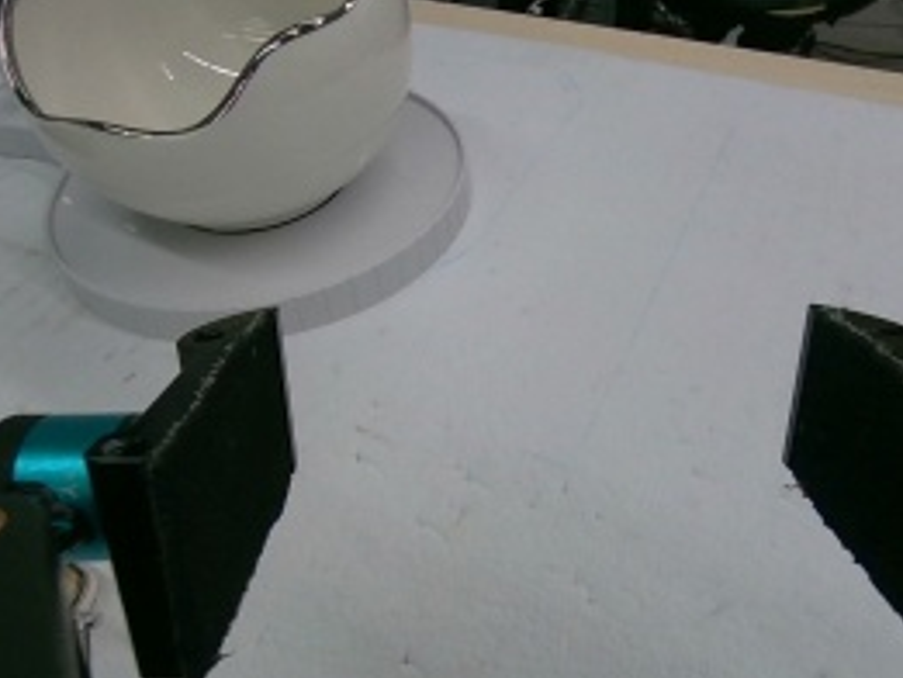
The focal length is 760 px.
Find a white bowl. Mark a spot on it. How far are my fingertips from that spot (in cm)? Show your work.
Where the fingertips would meet: pixel (539, 441), depth ≈ 11.2 cm
White bowl: pixel (202, 147), depth ≈ 22.2 cm
Ahead = object depth − fingertip depth = 22.2 − 11.2 = 11.0 cm
Right of the fingertips ≈ -9.1 cm
Down from the fingertips ≈ -8.1 cm
Total distance = √(ahead² + right² + down²) = √(11.0² + (-9.1)² + (-8.1)²) = 16.4 cm
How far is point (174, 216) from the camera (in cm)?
25.6
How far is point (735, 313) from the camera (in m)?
0.257
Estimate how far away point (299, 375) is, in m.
0.247
